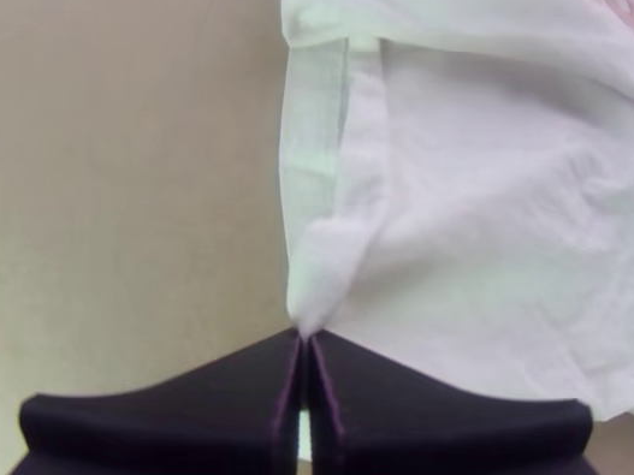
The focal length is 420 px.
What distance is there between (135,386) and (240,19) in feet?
0.639

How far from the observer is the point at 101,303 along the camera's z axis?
17.7cm

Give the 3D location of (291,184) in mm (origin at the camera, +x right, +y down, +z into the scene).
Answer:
(-12, -24, 190)

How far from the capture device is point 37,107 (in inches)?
7.14

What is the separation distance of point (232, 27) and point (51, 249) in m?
0.149

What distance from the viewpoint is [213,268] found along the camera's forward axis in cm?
18.5

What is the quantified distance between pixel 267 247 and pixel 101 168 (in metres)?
0.092

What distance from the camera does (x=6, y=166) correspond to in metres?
0.176

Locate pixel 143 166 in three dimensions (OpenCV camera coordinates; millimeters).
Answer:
(-83, -34, 185)

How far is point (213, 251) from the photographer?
0.186 meters

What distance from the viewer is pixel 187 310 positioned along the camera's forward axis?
0.182 metres

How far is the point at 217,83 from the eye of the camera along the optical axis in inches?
7.61

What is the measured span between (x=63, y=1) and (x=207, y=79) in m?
0.119

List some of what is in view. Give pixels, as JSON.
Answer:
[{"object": "white cloth", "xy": [501, 209]}]

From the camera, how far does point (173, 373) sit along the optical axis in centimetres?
17.8
